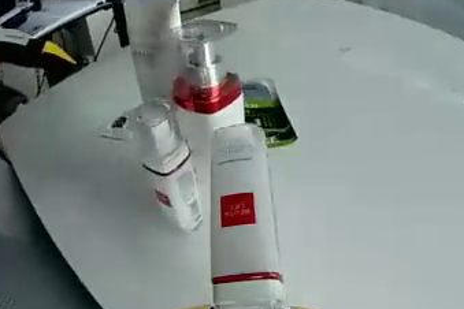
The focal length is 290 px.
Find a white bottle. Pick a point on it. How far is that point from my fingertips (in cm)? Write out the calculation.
Where the fingertips would meet: pixel (278, 298), depth ≈ 12.8 cm
White bottle: pixel (247, 271), depth ≈ 10.7 cm
Ahead = object depth - fingertip depth = 10.7 - 12.8 = -2.1 cm
Right of the fingertips ≈ -1.4 cm
Down from the fingertips ≈ -2.1 cm
Straight-line distance = sqrt(ahead^2 + right^2 + down^2) = sqrt((-2.1)^2 + (-1.4)^2 + (-2.1)^2) = 3.3 cm
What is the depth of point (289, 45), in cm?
53.7
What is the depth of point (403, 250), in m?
0.229
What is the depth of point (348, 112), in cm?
37.1
